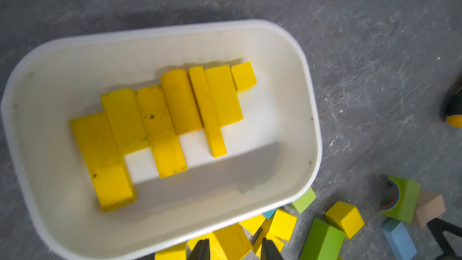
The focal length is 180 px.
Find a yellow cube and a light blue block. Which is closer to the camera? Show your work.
Yellow cube: pixel (344, 217), depth ≈ 23.4 cm
Light blue block: pixel (395, 232), depth ≈ 27.3 cm
Depths: 23.4 < 27.3
Closer: yellow cube
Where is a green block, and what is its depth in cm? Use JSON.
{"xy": [324, 240], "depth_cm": 22.5}
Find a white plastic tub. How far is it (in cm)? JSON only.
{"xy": [235, 186], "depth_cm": 22.0}
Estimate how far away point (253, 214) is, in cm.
16.3
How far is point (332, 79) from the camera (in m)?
0.26
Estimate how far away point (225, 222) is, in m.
0.16
